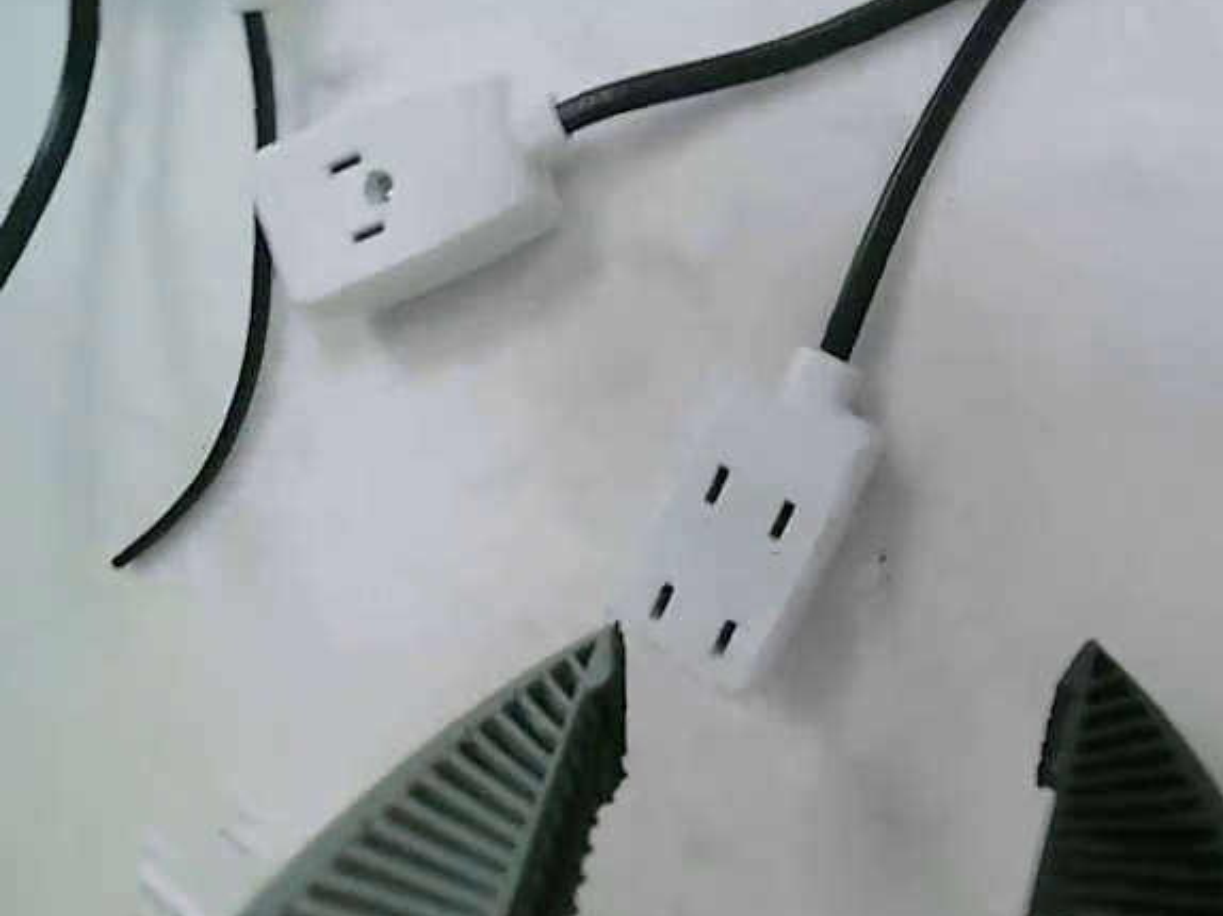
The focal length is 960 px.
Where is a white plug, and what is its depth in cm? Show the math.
Location: (755, 520)
Edge pixels: (687, 665), (826, 356)
Size in pixels = √((826 − 687)² + (665 − 356)²) = 339 px
Physical size ≈ 6.0 cm
Depth = focal length × physical size ÷ size in pixels = 960 × 6.0 ÷ 339 = 17.0 cm
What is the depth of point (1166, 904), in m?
0.08
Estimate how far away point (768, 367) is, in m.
0.17
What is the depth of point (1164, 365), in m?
0.15
